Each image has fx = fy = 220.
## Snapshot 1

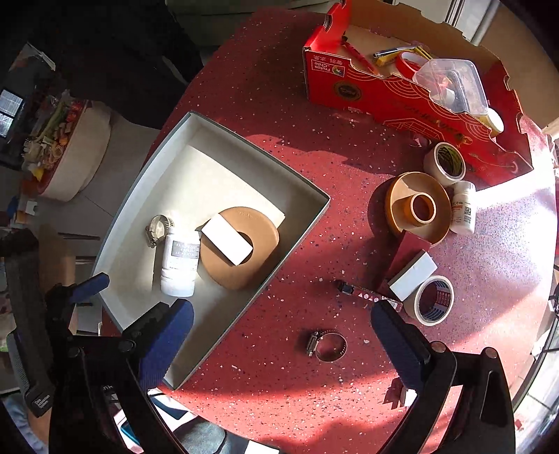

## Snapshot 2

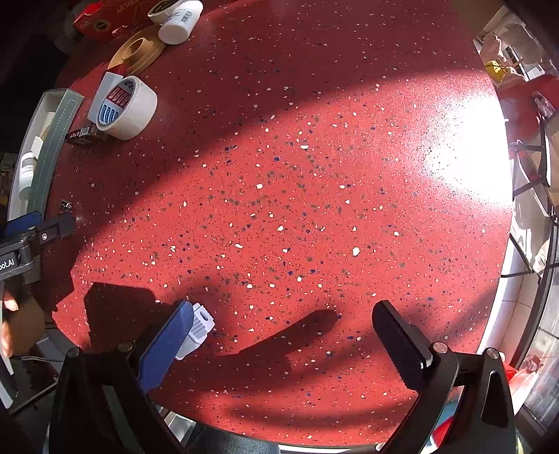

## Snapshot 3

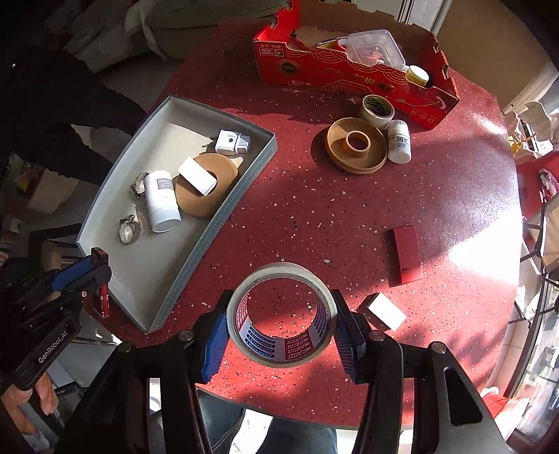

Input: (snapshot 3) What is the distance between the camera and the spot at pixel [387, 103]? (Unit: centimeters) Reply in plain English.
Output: Around 23.6 cm.
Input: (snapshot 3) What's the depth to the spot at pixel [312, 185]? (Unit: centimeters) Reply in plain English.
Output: 25.7 cm or so.
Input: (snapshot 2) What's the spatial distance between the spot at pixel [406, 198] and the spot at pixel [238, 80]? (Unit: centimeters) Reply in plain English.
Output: roughly 14.4 cm
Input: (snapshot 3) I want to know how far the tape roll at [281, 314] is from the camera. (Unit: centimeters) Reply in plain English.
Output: Roughly 23.9 cm.
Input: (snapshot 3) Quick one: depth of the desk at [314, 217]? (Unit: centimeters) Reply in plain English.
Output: Roughly 25.0 cm from the viewpoint.
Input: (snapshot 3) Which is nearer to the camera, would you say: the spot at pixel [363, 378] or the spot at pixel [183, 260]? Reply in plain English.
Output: It's the spot at pixel [363, 378].
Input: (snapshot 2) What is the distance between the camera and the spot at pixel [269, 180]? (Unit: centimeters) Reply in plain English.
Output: Estimated at 12.5 cm.
